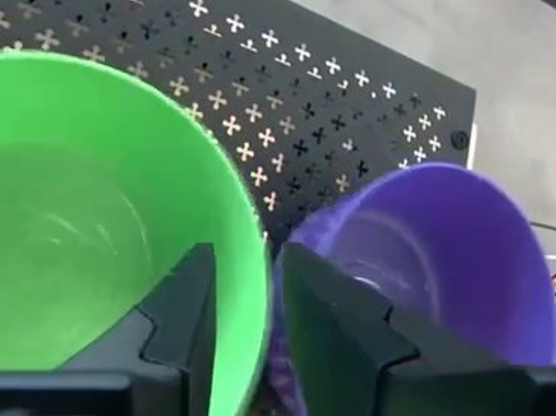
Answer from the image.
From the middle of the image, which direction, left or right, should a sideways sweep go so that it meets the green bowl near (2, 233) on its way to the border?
left
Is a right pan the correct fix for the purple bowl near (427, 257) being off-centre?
yes
